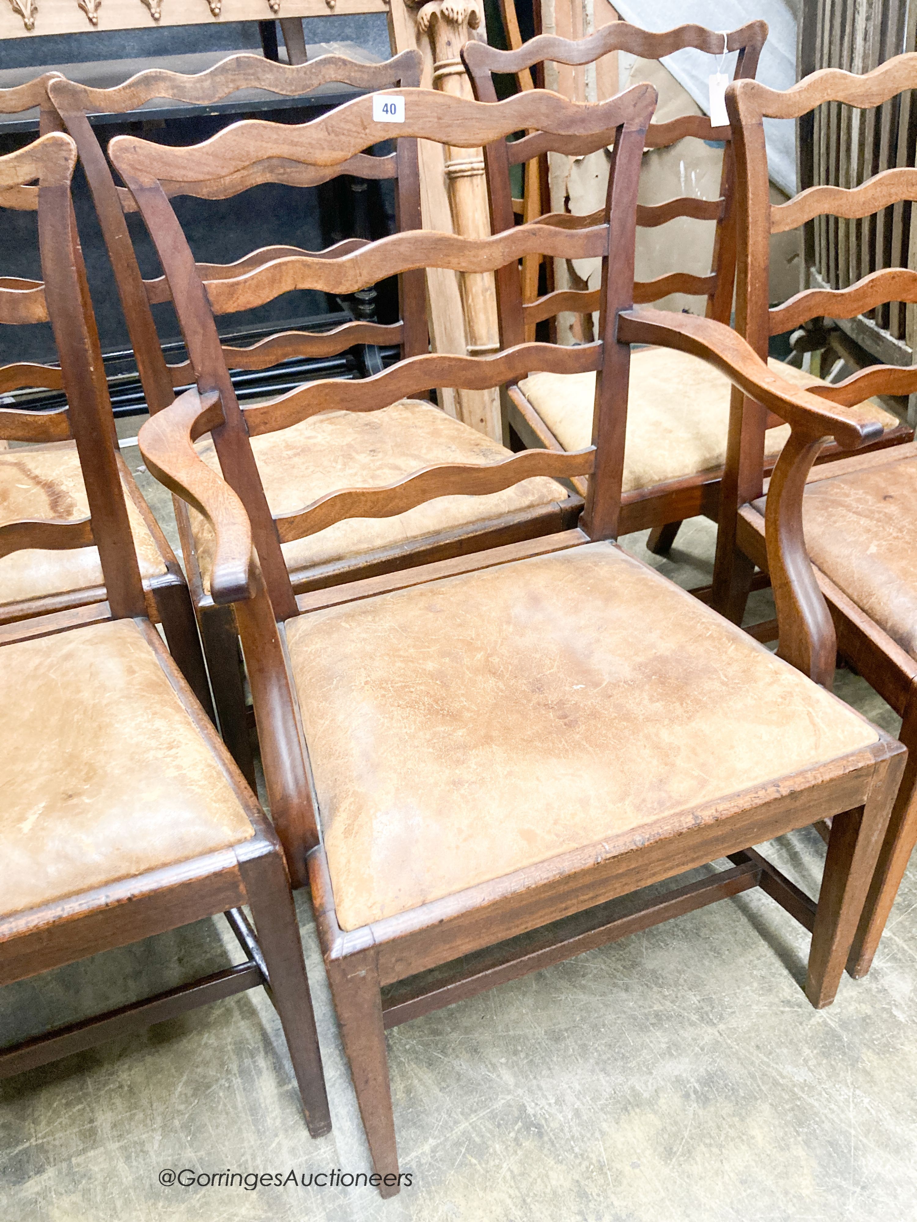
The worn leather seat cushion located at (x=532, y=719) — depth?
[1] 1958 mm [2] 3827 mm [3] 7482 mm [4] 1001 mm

4

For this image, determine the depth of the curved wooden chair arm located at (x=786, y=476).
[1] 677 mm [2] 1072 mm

2

